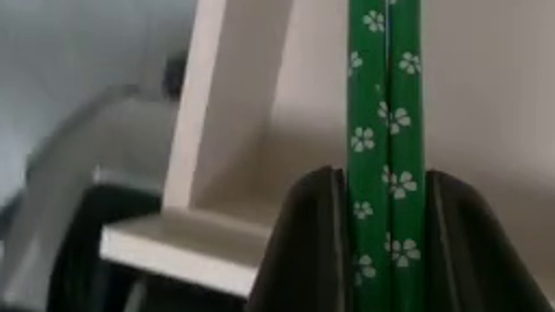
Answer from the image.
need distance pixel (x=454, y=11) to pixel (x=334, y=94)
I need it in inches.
I get 4.4in.
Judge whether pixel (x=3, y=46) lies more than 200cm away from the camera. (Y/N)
N
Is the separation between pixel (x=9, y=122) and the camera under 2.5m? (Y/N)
Y
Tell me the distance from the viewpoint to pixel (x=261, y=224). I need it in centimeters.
Somewhere near 45.3cm.
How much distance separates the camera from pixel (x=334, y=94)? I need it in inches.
Approximately 22.5in.
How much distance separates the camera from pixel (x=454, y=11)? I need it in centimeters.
About 55.1cm.
